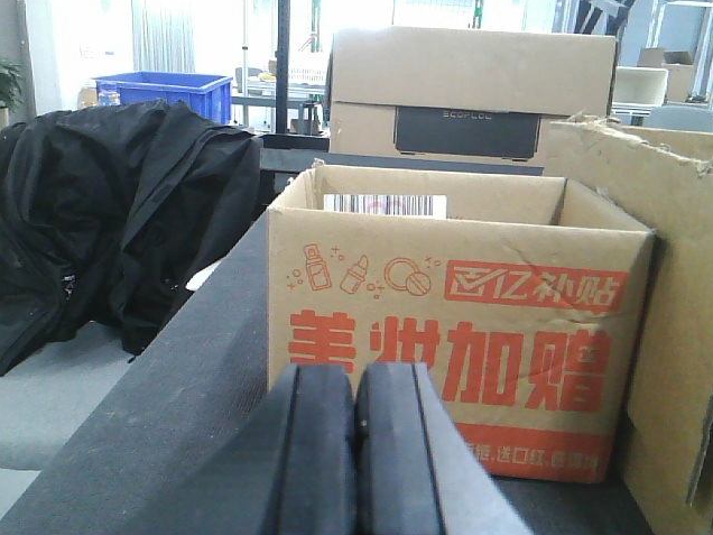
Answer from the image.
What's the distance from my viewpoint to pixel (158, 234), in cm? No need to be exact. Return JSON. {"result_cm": 110}
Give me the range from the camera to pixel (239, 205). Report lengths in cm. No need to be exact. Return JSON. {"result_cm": 109}
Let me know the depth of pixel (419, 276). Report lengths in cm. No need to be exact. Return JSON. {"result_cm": 29}
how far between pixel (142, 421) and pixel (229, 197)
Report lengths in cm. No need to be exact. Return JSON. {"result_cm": 77}
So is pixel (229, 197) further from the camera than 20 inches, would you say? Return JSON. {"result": true}
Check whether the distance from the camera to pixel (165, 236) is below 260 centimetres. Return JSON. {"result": true}
